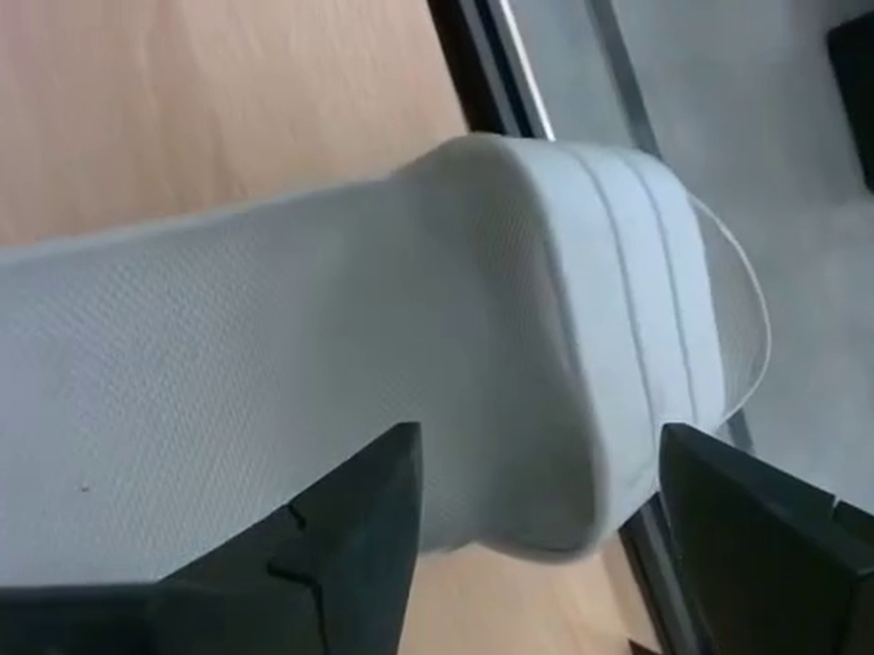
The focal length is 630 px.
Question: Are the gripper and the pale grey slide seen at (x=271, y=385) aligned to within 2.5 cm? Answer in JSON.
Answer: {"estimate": false}

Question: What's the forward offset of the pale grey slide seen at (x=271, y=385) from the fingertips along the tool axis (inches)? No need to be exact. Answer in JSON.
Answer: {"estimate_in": 1}

